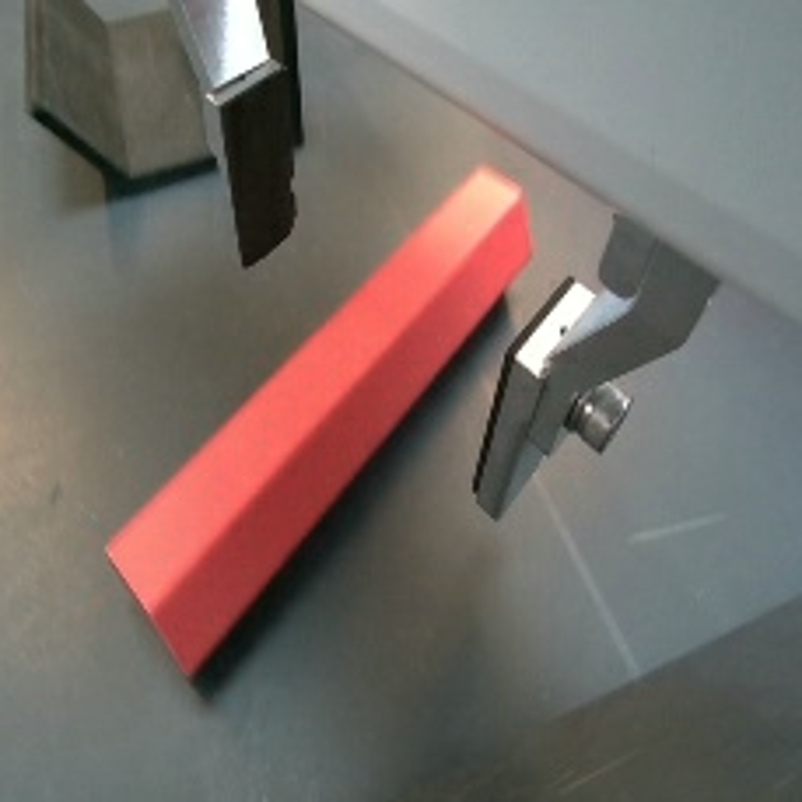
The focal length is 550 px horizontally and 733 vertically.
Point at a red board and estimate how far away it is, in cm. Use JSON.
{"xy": [208, 544], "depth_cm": 12.4}
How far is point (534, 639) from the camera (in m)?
0.141
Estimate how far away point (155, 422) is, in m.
0.177
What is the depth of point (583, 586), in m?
0.148
